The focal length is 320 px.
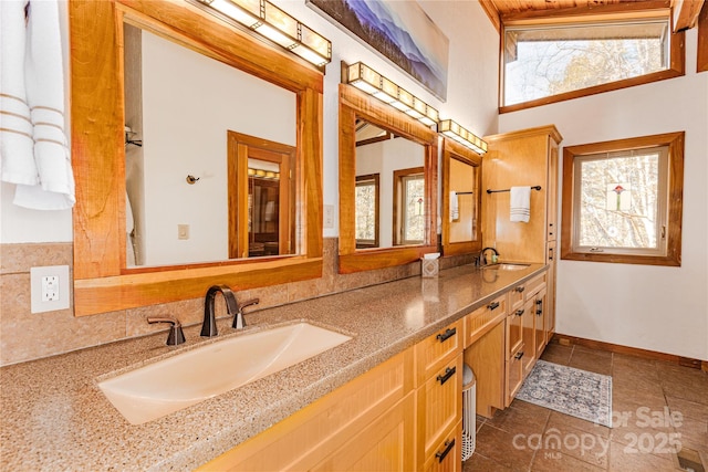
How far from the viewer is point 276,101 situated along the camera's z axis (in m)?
1.38

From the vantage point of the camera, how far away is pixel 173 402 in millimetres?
793

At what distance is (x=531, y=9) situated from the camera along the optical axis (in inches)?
140

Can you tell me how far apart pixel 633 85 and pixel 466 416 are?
3390 mm

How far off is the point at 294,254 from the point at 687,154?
3.50m

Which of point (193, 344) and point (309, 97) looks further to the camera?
point (309, 97)

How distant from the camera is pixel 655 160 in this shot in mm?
2977

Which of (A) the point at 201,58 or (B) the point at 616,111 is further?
(B) the point at 616,111

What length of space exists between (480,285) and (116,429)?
1785mm

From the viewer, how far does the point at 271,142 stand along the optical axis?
4.53ft

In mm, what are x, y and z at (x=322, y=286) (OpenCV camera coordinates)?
(-154, 249, 1568)

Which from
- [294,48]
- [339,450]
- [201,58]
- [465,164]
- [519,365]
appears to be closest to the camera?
[339,450]

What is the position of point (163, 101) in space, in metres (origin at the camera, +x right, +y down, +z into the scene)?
(-0.63, -0.45, 1.06)

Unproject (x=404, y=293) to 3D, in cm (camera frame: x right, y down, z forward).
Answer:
(26, 30, 168)

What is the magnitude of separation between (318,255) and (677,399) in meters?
2.80

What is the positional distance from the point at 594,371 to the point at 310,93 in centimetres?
315

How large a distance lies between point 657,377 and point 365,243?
2752 millimetres

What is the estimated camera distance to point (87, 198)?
86 cm

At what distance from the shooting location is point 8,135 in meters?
0.69

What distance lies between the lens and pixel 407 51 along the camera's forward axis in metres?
2.13

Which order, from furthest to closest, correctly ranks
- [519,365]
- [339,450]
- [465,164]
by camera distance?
[465,164]
[519,365]
[339,450]

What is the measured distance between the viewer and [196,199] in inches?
45.5

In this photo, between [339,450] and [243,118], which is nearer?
[339,450]
